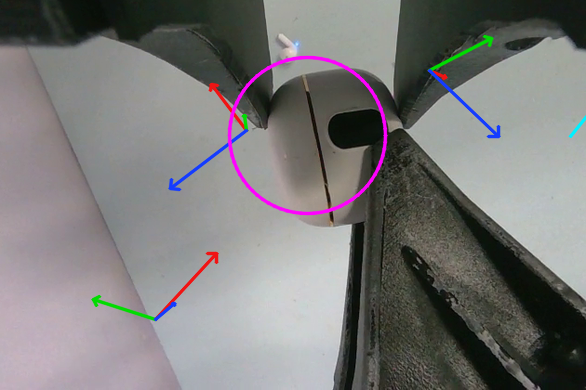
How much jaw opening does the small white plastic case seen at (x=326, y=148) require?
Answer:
3.6 cm
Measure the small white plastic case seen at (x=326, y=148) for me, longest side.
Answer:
5.1 cm
